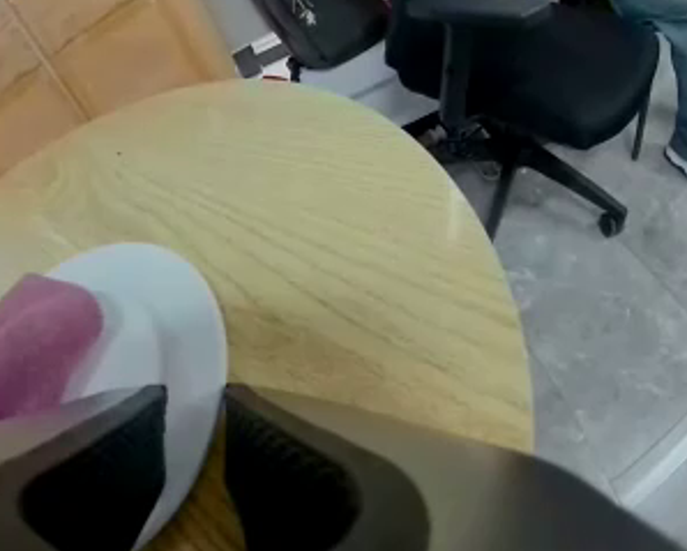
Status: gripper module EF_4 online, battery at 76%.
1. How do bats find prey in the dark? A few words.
Mostly by echolocation
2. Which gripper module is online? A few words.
Module EF_4
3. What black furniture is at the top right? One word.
Chair
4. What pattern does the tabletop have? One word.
Woodgrain
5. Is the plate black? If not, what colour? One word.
White
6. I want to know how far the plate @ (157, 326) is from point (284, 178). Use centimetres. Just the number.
10.7
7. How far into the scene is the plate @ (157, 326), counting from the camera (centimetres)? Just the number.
12.9
